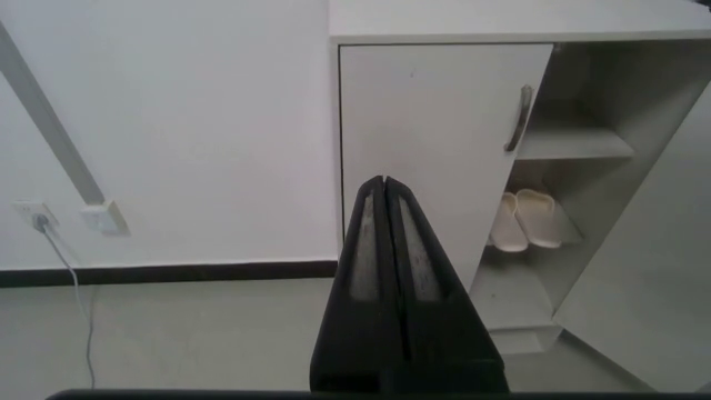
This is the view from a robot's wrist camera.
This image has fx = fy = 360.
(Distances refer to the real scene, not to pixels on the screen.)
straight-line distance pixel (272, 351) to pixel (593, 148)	77.2 centimetres
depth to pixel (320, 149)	74.5 centimetres
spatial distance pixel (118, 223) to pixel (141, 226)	4.7 centimetres
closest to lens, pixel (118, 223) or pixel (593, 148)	pixel (593, 148)
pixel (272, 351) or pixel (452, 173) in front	pixel (452, 173)
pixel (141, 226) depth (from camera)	85.3 centimetres
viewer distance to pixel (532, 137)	59.8 centimetres
